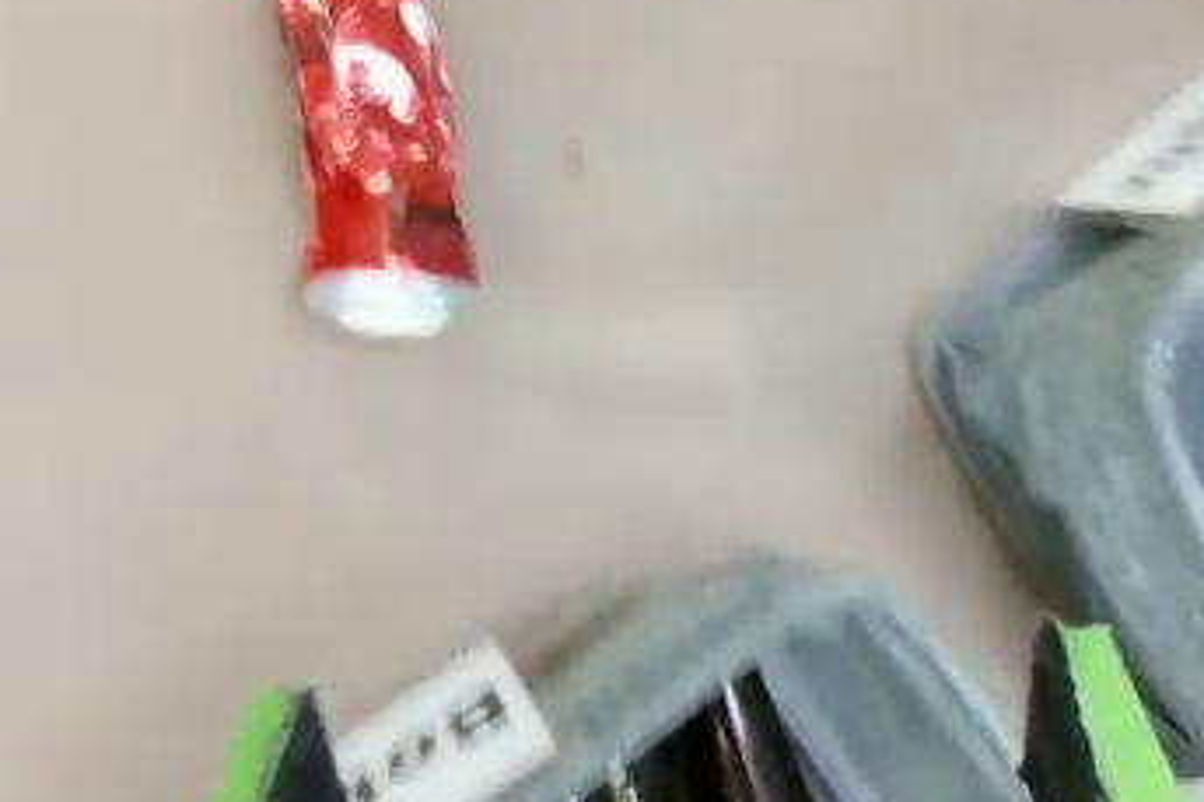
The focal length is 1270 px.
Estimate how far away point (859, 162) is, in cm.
41.9
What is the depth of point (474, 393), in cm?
38.7
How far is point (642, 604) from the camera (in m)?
0.386
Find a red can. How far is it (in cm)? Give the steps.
Position in the image: (376, 113)
Edges: (301, 127), (451, 114)
Apparent span = sqrt((451 - 301)**2 + (127 - 114)**2) = 151 px
True span ~ 4.4 cm
Distance = focal length * true span / apparent span = 1270 * 4.4 / 151 = 37.0 cm
